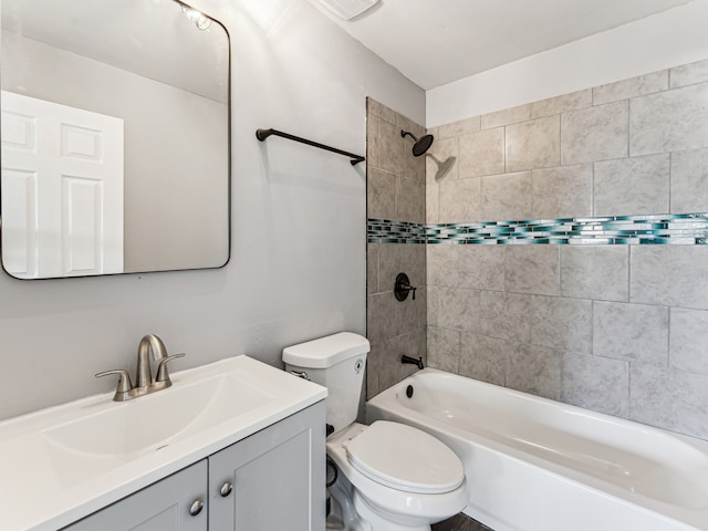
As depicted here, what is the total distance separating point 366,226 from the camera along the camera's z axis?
1.96m

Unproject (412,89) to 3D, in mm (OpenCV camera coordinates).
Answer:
(408, -1240, 2361)

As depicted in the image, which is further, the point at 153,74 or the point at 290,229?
the point at 290,229

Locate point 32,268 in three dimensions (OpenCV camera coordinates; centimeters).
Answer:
(-85, 1, 89)

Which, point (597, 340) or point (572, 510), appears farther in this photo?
point (597, 340)

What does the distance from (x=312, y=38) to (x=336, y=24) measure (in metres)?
0.23

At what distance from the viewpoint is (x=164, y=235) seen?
44.8 inches

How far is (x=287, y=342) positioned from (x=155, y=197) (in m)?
0.79

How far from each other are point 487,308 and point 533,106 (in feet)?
4.24

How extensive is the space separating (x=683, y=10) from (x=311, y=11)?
70.2 inches

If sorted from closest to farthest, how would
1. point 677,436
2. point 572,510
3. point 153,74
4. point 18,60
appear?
point 18,60 → point 153,74 → point 572,510 → point 677,436

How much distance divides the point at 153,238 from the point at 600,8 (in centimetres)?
226

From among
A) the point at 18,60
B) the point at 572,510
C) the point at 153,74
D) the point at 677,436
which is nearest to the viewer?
the point at 18,60

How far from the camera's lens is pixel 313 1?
1592 millimetres

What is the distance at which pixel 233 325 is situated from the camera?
1.34m

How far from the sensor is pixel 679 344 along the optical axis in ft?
5.45

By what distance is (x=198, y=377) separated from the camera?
1.15 meters

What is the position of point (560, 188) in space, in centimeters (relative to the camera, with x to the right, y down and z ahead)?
(121, -45, 197)

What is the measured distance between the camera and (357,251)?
6.27 feet

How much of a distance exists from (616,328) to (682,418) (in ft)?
1.60

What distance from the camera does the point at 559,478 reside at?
1367 mm

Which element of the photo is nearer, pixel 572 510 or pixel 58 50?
pixel 58 50

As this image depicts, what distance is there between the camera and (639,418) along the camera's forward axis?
1.77 meters
